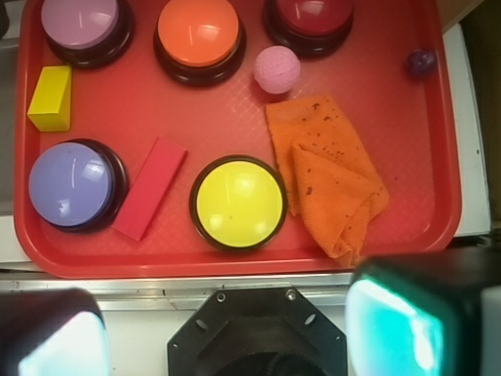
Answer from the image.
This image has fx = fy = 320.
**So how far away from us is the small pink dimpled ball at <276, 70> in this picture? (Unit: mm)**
275 millimeters

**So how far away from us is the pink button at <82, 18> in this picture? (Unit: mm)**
272 millimeters

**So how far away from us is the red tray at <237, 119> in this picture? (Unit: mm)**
297 millimeters

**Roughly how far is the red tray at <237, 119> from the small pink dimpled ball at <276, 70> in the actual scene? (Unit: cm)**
5.5 centimeters

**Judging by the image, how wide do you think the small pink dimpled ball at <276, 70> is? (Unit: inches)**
1.6 inches

